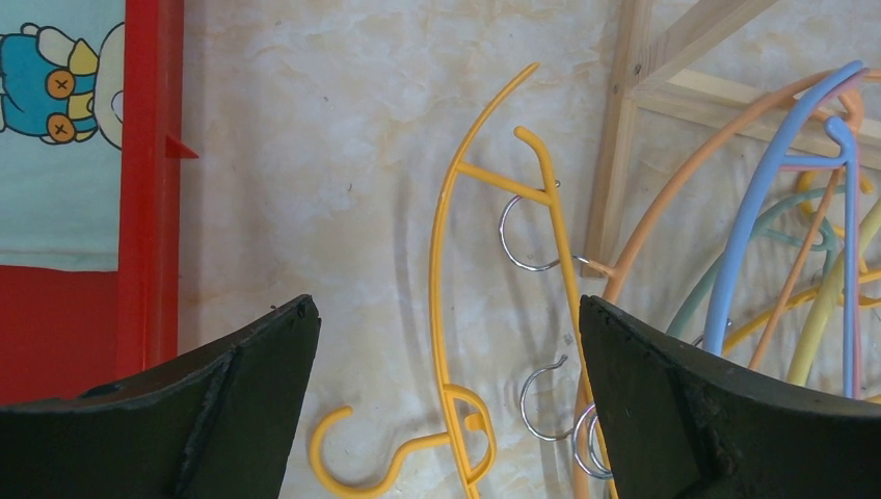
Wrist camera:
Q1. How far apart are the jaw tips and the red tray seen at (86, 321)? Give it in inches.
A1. 9.4

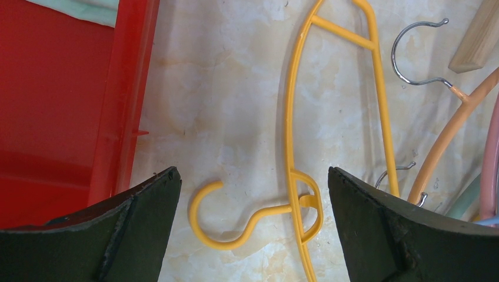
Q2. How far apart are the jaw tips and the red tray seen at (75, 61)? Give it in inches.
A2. 6.8

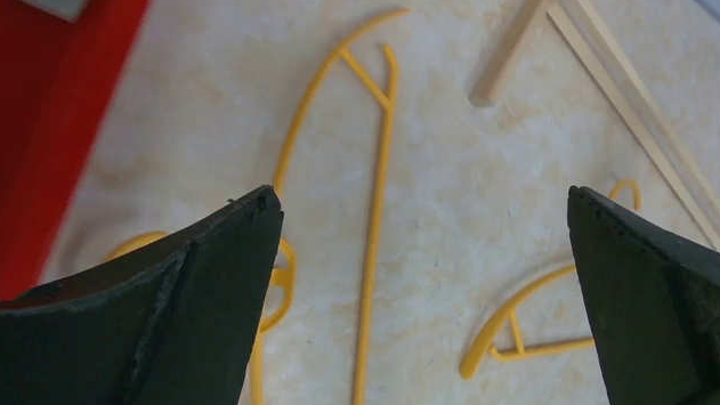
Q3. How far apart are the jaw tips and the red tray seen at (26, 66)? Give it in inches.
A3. 8.7

